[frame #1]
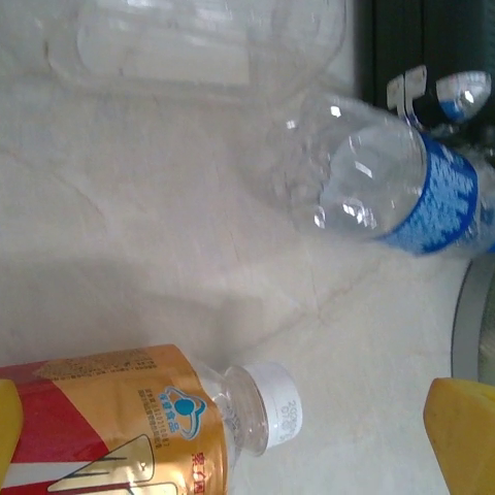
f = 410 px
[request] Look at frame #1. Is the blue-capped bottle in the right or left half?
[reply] right
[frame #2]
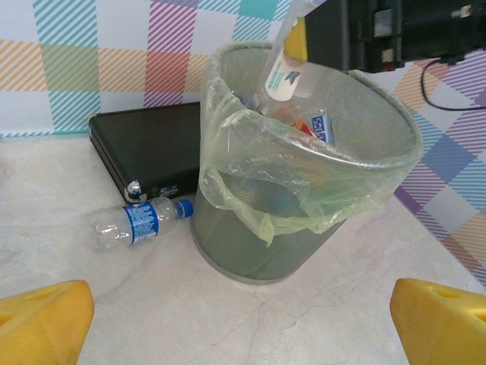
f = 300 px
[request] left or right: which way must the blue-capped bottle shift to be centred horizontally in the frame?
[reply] right
